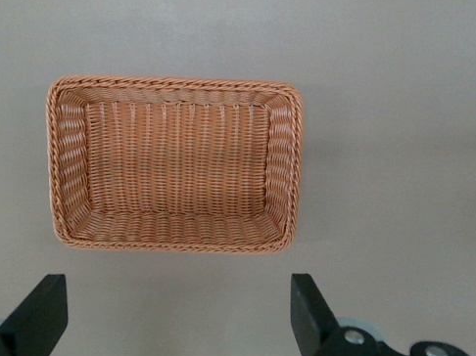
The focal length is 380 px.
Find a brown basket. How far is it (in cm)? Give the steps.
Position in the image: (171, 83)
Edges: (48, 160), (300, 169)
Apparent size = sqrt((300 - 48)^2 + (169 - 160)^2) = 252 px
Real size: about 34.1 cm
Depth = focal length * real size / apparent size = 380 * 34.1 / 252 = 51.4 cm
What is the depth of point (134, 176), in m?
0.578
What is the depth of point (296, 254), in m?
0.598
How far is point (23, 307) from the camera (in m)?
0.122
